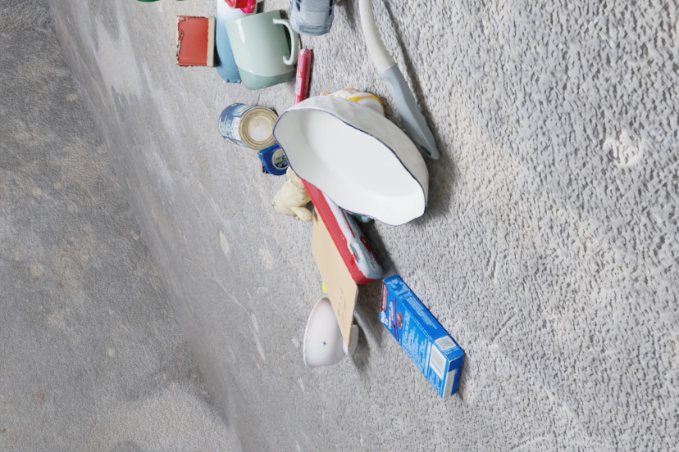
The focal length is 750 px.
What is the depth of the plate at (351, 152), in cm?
89.6
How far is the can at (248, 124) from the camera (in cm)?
129.7
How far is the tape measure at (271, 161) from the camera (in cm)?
125.4
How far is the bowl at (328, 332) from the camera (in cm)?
123.4
